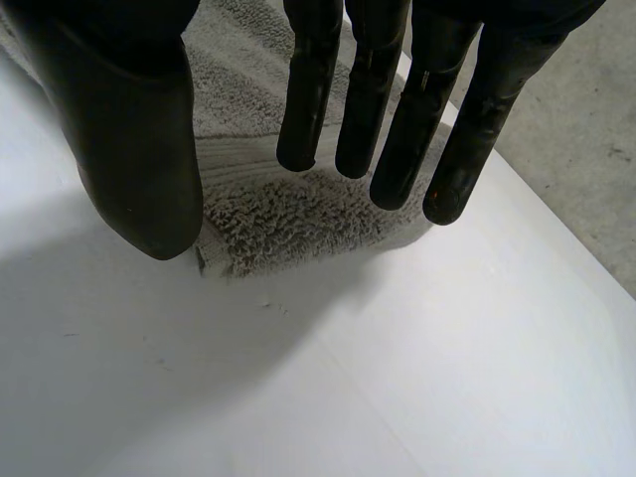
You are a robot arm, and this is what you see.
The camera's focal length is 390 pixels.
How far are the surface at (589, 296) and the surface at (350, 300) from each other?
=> Approximately 36.9 centimeters
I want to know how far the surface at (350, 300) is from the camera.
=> Approximately 17.4 centimeters
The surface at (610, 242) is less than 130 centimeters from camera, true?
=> Yes
